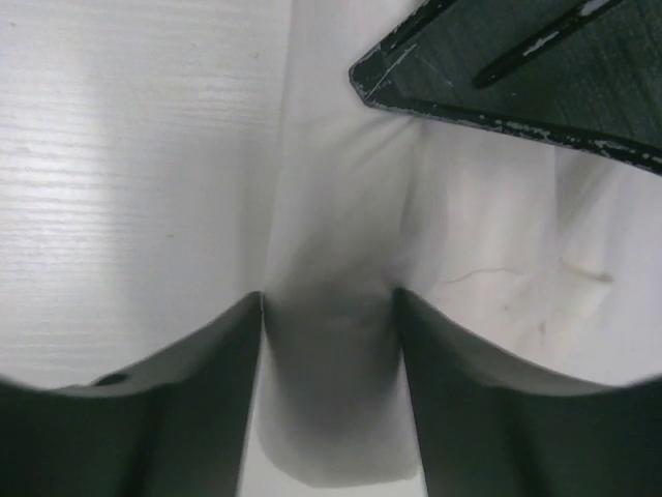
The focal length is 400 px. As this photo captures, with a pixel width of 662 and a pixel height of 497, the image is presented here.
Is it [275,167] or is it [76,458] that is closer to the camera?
[76,458]

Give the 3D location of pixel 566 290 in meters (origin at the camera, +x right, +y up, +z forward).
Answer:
(0.125, -0.021, 0.221)

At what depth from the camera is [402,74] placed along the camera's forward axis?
0.114 meters

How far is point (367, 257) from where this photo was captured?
0.540 ft

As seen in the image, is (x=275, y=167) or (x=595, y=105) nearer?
(x=595, y=105)

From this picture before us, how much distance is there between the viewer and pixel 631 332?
0.797 feet

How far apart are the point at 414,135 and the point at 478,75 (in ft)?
0.202

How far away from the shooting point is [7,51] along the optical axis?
133 millimetres

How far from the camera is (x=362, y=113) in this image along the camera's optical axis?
0.522ft

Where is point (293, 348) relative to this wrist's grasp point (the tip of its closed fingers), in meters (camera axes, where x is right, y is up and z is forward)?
(-0.016, -0.022, 0.016)

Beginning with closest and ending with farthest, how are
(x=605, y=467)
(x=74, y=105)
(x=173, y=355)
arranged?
(x=605, y=467) → (x=173, y=355) → (x=74, y=105)

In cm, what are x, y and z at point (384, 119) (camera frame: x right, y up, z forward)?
(1.9, 5.2, 16.1)

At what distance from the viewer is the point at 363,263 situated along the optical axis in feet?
0.539

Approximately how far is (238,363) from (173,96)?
107 millimetres

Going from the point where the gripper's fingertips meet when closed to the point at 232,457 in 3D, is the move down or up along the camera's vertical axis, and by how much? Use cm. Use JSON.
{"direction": "down", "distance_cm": 2.8}

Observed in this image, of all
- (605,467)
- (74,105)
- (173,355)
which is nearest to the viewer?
(605,467)

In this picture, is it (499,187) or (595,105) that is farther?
(499,187)

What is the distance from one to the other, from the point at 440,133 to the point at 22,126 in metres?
0.158

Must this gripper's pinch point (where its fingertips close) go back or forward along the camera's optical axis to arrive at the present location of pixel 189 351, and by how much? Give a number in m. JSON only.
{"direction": "back", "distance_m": 0.059}

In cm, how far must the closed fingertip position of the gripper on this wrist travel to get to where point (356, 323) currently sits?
2.2

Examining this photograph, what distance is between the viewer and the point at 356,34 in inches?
6.24

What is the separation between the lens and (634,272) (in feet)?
0.762

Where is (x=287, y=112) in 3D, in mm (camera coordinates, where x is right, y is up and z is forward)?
(-20, 54, 159)

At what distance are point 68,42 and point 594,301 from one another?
10.80 inches

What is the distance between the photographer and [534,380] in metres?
0.073

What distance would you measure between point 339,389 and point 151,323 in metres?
0.083

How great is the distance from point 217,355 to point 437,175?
0.397 ft
